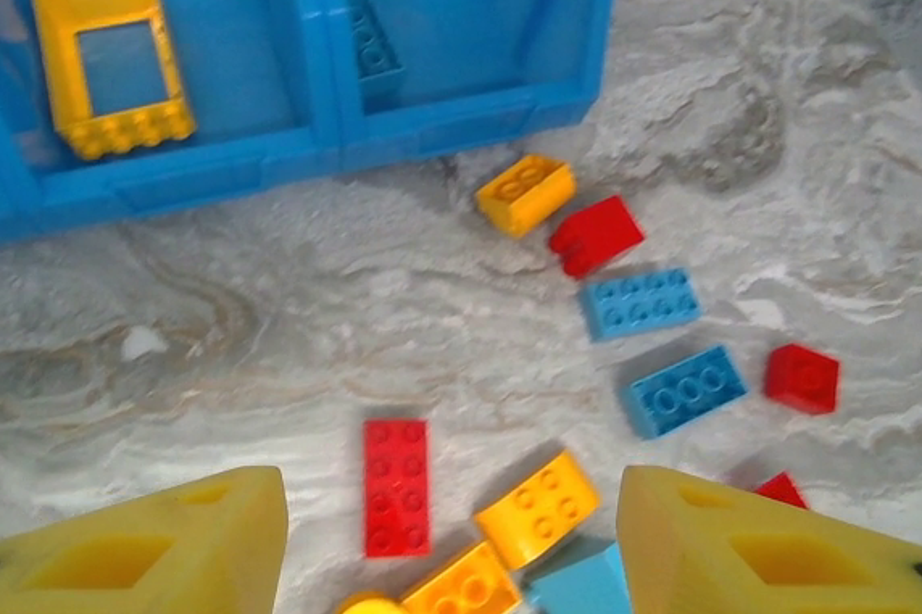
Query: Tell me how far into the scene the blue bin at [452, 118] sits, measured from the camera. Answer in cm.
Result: ~34.2 cm.
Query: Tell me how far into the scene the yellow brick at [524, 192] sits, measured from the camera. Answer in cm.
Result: ~36.1 cm.
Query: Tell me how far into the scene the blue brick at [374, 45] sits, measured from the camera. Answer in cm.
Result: ~39.2 cm.
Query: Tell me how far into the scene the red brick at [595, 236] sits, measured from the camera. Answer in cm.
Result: ~35.8 cm.
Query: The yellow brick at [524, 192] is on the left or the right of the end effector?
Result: Right.
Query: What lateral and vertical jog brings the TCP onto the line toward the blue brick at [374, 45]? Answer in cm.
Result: Left 4.8 cm, up 2.5 cm.
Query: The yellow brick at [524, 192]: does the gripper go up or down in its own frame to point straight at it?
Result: Down.
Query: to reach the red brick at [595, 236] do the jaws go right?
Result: Yes.
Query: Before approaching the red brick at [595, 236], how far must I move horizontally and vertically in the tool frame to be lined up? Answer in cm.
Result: Right 8.2 cm, down 6.9 cm.
